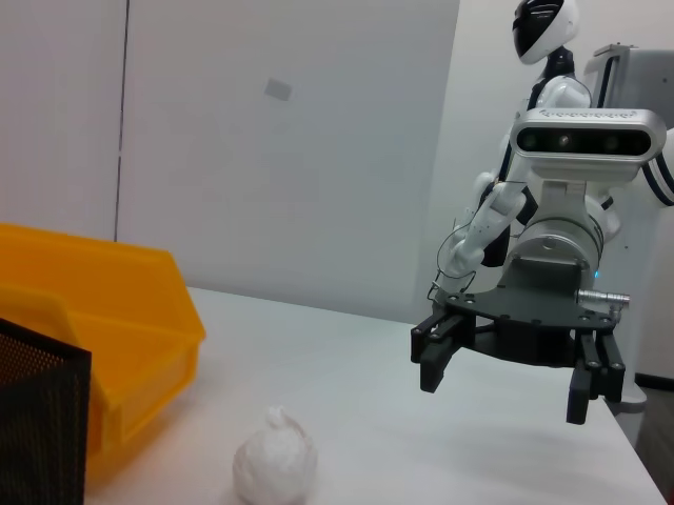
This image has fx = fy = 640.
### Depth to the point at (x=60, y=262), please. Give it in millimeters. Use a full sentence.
Seen from the camera, the point at (x=60, y=262) lies at a depth of 502mm.

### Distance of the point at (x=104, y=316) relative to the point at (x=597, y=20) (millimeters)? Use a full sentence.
A straight line from the point at (x=597, y=20) to the point at (x=104, y=316) would be 2261mm long.

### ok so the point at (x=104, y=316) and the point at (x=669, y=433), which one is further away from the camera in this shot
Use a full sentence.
Between the point at (x=104, y=316) and the point at (x=669, y=433), the one lying at greater depth is the point at (x=669, y=433).

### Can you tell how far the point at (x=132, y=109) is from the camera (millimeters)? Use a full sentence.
From the viewpoint of this photo, the point at (x=132, y=109) is 797mm away.

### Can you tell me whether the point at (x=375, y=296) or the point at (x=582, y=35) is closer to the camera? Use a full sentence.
The point at (x=375, y=296) and the point at (x=582, y=35) differ in depth, and the closer of them is the point at (x=375, y=296).

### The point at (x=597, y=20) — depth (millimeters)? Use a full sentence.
As far as I can tell, the point at (x=597, y=20) is 2269mm from the camera.

